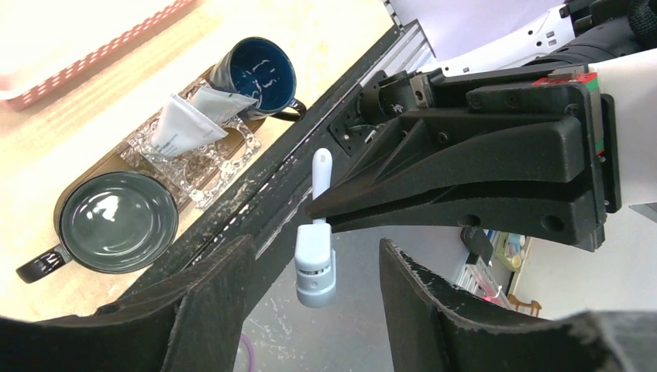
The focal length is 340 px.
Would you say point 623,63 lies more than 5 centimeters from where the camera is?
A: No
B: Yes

B

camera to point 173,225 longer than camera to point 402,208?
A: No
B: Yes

B

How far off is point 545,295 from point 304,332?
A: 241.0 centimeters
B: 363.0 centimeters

A

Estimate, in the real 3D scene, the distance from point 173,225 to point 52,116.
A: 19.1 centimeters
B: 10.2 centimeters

A

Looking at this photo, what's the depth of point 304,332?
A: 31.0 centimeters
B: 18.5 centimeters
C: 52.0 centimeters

C

